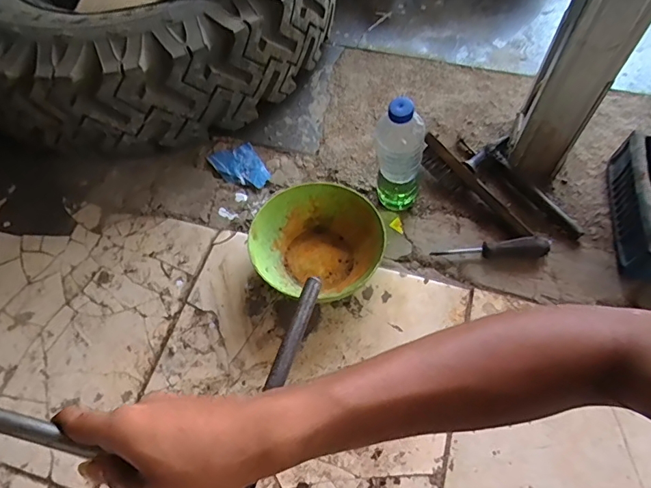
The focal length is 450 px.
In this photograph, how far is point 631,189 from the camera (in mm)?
637

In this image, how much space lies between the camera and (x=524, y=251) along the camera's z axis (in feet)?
2.192

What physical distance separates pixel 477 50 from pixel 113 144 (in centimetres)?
73.4

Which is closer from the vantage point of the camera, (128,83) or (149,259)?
(128,83)

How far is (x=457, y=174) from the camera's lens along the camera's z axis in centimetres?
74.2

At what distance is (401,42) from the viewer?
95.4 cm

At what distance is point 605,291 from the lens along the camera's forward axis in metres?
0.651

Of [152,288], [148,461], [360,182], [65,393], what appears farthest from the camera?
[360,182]

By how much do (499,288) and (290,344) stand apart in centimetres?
43.1

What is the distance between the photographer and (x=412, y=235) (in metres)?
0.727

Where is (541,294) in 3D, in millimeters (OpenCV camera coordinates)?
(312, 74, 653)

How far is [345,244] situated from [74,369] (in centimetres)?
43.6

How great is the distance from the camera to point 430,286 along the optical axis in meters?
0.676

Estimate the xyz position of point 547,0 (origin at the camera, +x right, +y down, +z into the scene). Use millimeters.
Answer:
(498, -547, 1014)

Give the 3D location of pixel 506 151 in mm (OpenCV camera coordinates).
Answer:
(302, -155, 754)

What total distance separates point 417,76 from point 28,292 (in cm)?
79.5

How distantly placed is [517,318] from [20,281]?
728mm

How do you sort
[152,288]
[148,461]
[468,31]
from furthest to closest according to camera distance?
[468,31], [152,288], [148,461]

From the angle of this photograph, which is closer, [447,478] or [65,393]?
[447,478]

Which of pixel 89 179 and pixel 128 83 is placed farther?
pixel 89 179

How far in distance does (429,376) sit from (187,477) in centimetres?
15.2

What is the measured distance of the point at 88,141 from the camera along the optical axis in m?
0.719

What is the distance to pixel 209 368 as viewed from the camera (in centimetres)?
62.7
